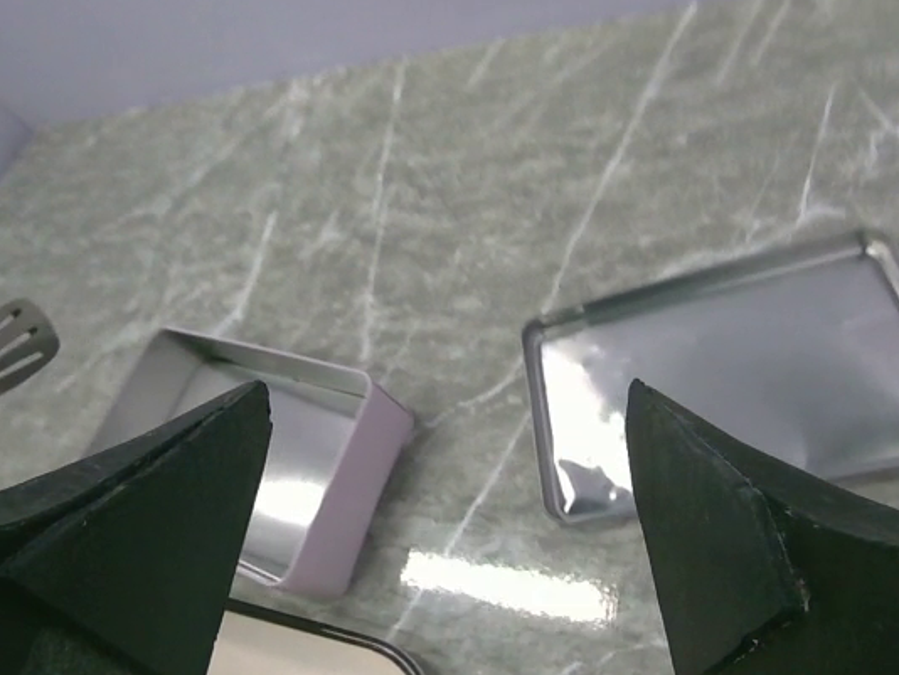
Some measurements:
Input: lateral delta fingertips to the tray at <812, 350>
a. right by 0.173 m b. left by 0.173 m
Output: a. right by 0.173 m
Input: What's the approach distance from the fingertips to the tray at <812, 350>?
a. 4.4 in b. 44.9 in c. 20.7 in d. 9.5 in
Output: a. 4.4 in
